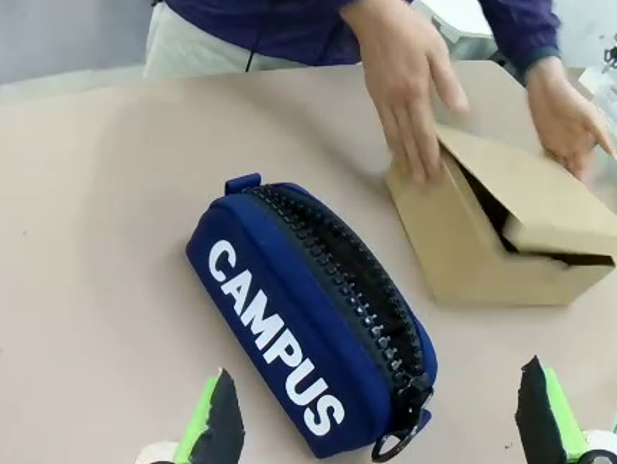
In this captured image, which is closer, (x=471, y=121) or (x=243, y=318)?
(x=243, y=318)

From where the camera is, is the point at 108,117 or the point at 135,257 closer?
the point at 135,257

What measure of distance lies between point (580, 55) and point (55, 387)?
3546 millimetres

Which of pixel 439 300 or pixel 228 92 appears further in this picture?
pixel 228 92

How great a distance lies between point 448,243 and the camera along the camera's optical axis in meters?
0.495

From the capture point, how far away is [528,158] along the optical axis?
61.1 cm

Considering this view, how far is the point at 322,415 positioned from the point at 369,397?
4.4 cm

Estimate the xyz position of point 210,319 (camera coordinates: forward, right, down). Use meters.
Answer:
(0.386, -0.075, 0.066)

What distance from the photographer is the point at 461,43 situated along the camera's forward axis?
1379 millimetres

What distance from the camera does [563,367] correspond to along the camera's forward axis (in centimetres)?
52.8

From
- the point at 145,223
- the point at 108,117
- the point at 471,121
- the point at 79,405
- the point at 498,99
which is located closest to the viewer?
the point at 79,405

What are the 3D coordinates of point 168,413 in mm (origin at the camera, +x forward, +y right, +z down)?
(326, -95, 121)

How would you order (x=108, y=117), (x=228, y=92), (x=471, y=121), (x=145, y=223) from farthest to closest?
1. (x=471, y=121)
2. (x=228, y=92)
3. (x=108, y=117)
4. (x=145, y=223)

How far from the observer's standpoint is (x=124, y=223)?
1.325ft

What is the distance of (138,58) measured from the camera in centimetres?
189.4

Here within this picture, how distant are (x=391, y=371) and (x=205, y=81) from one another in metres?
0.402

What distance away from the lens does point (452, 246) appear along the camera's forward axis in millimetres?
491

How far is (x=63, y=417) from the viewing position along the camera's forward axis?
0.956 ft

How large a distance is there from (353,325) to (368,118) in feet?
1.359

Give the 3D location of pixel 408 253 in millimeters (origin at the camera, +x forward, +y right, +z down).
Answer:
(533, 103, 23)

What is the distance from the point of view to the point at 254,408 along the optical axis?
35.6cm

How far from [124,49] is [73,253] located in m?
1.774

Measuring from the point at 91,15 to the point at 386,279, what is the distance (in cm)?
207.2
